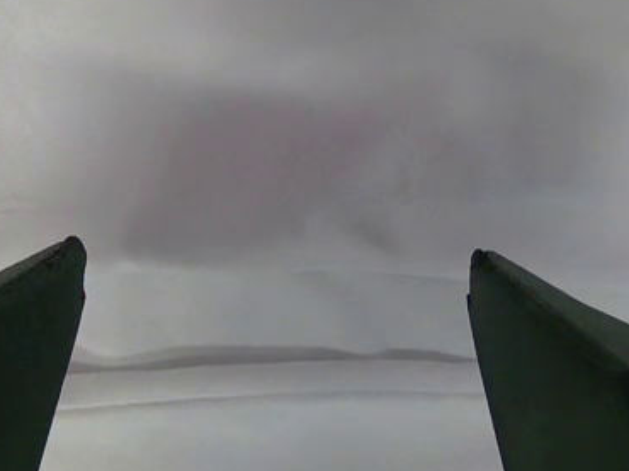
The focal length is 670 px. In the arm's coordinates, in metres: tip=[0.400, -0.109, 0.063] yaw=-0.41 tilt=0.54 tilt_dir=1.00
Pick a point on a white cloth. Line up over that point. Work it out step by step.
White cloth: at (279, 119)
Spot straight below the gripper: (267, 183)
Error right in the image ≈ 0.003 m
Error up in the image ≈ 0.020 m
Image right, in the arm's axes = (cos(yaw), sin(yaw)) = (cos(-0.41), sin(-0.41)) = (0.917, -0.399)
Image up, in the arm's axes = (-sin(yaw), cos(yaw)) = (0.399, 0.917)
Move = error right × image right + error up × image up = 0.003 × (0.917, -0.399) + 0.020 × (0.399, 0.917) = (0.011, 0.017) m
New position = tip + move = (0.400, -0.109) + (0.011, 0.017) = (0.411, -0.092) m
Length of the move = √(0.011² + 0.017²) = 0.02025 m
Lined up already (within 0.02 m)? 0.02025 ≥ 0.02, so no
